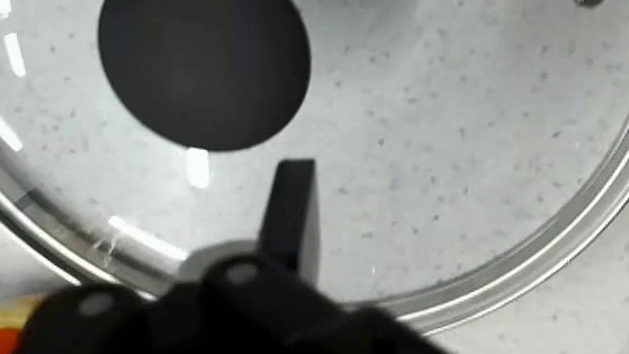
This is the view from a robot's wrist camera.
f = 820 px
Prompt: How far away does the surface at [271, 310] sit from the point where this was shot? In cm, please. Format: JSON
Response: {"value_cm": 10.6}

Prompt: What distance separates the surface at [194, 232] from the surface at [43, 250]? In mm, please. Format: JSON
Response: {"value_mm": 57}

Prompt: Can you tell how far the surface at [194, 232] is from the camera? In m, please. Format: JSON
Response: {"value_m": 0.327}

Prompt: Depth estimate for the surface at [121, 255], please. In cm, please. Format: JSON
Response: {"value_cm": 33.9}

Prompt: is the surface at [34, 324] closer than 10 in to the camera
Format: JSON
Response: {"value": true}

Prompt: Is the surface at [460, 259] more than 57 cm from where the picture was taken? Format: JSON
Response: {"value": false}

